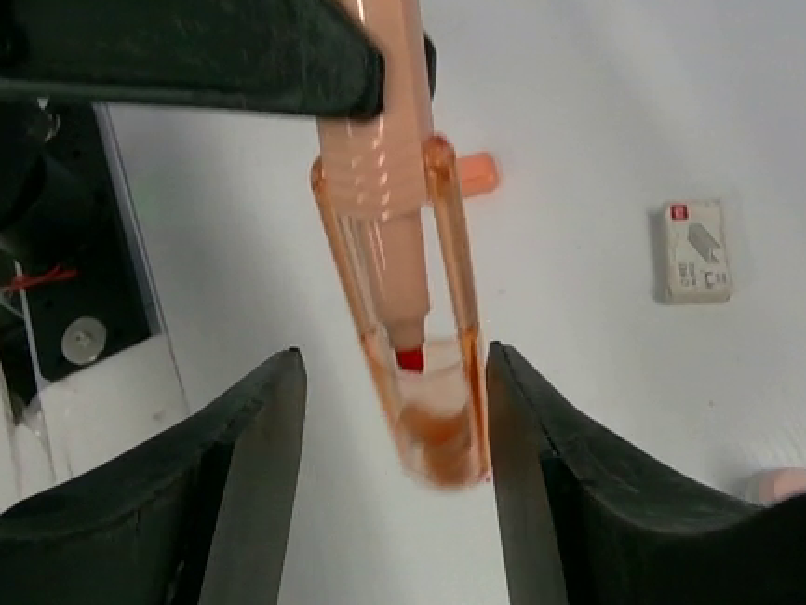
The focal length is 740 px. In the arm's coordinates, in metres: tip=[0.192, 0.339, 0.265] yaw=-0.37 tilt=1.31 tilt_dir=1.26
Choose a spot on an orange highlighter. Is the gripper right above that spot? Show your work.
Orange highlighter: at (386, 168)
Going straight down, the gripper lands at: (394, 363)
Error right in the image ≈ 0.006 m
Error up in the image ≈ 0.025 m
Image right, in the arm's axes = (cos(yaw), sin(yaw)) = (cos(-0.37), sin(-0.37)) = (0.932, -0.362)
Image up, in the arm's axes = (-sin(yaw), cos(yaw)) = (0.362, 0.932)
Move = error right * image right + error up * image up = 0.006 * (0.932, -0.362) + 0.025 * (0.362, 0.932) = (0.015, 0.021) m
Goal = tip + move = (0.192, 0.339) + (0.015, 0.021) = (0.207, 0.360) m
Length of the move = sqrt(0.015^2 + 0.021^2) = 0.026 m
Lined up (within 0.02 m)? 0.026 >= 0.02, so no
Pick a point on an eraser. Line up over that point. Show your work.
Eraser: at (691, 224)
Going straight down, the gripper lands at: (394, 363)
Error right in the image ≈ 0.102 m
Error up in the image ≈ 0.133 m
Image right, in the arm's axes = (cos(yaw), sin(yaw)) = (cos(-0.37), sin(-0.37)) = (0.932, -0.362)
Image up, in the arm's axes = (-sin(yaw), cos(yaw)) = (0.362, 0.932)
Move = error right * image right + error up * image up = 0.102 * (0.932, -0.362) + 0.133 * (0.362, 0.932) = (0.143, 0.087) m
Goal = tip + move = (0.192, 0.339) + (0.143, 0.087) = (0.335, 0.426) m
Length of the move = sqrt(0.143^2 + 0.087^2) = 0.167 m
Lined up to begin with (within 0.02 m)? 0.167 >= 0.02, so no
